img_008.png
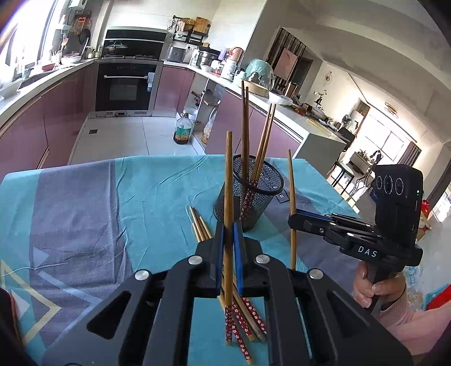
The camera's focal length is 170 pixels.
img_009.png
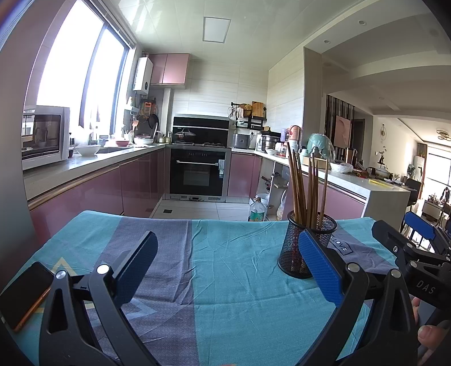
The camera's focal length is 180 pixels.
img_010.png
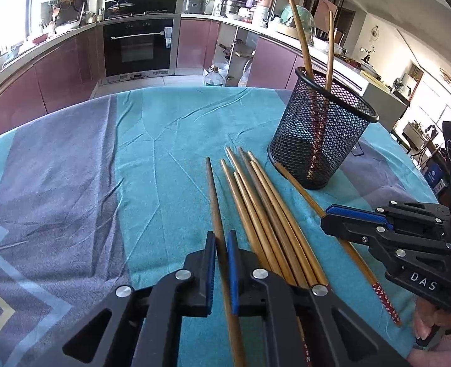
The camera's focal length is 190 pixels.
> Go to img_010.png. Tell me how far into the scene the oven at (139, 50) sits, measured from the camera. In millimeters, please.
1564 millimeters
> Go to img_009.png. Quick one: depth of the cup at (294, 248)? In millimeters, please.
268 millimeters
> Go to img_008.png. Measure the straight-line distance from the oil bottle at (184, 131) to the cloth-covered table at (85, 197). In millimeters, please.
1623 millimeters
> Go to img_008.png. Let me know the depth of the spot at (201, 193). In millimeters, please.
309 millimeters
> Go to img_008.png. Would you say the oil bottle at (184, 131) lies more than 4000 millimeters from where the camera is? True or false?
false
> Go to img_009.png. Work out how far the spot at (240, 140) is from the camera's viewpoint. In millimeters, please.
2448 millimeters
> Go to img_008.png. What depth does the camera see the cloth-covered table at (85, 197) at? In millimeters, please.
204 millimeters
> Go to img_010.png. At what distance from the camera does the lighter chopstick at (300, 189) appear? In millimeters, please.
169 millimeters
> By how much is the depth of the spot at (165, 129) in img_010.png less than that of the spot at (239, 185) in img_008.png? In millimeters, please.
33 millimeters
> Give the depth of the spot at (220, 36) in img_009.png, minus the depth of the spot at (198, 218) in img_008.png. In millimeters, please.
1354 millimeters
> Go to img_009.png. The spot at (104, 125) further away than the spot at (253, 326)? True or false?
true
